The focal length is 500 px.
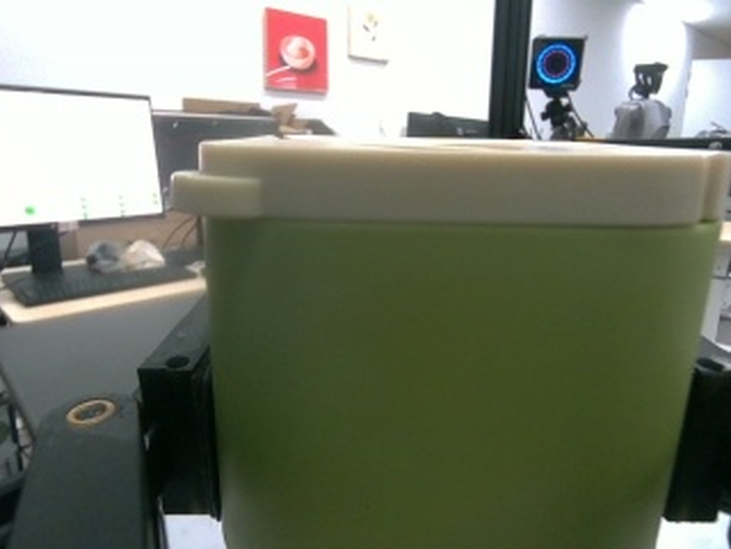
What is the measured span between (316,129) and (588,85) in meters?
2.97

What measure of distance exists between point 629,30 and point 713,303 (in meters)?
3.64

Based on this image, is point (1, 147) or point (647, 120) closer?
point (1, 147)

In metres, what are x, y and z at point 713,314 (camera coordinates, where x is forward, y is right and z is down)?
(2.560, 1.813, 0.209)

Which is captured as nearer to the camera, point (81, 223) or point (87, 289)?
point (87, 289)

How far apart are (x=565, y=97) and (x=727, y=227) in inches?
79.70

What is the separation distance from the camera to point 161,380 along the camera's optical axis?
71mm

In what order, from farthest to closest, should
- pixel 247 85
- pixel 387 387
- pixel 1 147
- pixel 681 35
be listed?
pixel 681 35 > pixel 247 85 > pixel 1 147 > pixel 387 387

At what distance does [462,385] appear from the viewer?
6.0 centimetres

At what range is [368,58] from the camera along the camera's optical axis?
11.599ft

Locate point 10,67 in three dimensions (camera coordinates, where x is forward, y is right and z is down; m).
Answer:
(2.389, -1.719, -1.001)

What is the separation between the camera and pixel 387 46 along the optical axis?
11.835 feet

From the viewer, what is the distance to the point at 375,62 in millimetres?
3586

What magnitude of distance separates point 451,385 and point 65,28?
3135mm

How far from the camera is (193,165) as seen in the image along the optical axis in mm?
1644

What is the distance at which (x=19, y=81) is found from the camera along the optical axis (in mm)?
2419

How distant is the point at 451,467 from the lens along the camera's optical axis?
0.06 m
